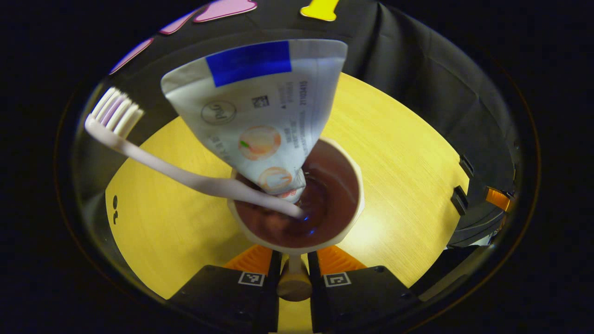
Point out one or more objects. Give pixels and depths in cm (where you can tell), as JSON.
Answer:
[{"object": "cream cup", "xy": [345, 231], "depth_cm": 7.8}, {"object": "pale toothbrush", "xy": [163, 164]}, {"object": "white toothpaste tube", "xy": [264, 115], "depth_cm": 4.2}]

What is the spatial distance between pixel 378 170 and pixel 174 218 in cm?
40.0

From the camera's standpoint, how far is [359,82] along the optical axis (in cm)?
40.6

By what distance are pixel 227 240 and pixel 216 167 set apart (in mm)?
148

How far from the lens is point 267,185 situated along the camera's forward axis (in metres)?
0.073

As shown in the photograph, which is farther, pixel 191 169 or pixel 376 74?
pixel 376 74

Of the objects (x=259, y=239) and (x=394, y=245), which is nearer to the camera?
(x=259, y=239)

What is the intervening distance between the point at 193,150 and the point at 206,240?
0.208 meters

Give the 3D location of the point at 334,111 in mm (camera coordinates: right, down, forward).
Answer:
(89, -159, 318)

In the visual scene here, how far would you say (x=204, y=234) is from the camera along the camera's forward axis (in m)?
0.189

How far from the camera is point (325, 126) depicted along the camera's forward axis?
0.965 ft

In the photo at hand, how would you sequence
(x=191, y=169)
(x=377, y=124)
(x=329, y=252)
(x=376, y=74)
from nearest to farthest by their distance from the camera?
(x=329, y=252), (x=191, y=169), (x=377, y=124), (x=376, y=74)

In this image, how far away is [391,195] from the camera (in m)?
0.225

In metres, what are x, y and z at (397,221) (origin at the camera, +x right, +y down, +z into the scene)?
(0.177, 0.101, 0.201)

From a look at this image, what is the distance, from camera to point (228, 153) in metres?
0.050

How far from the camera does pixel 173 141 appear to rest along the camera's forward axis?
0.276 m

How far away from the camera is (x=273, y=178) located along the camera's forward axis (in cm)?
7.0

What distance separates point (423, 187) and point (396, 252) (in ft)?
0.537
